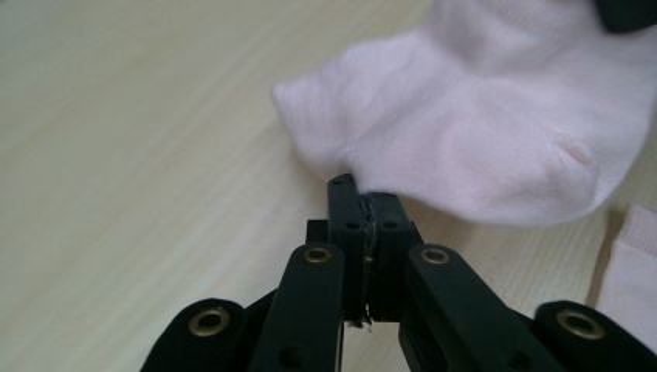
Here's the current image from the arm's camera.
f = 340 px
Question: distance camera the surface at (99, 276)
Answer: Roughly 6.4 inches.

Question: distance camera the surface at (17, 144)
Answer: Roughly 8.2 inches.

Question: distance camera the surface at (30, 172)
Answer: Roughly 7.7 inches.

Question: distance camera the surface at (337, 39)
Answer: Roughly 9.0 inches.

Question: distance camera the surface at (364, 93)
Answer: Roughly 5.0 inches.

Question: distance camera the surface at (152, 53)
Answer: Roughly 9.4 inches.

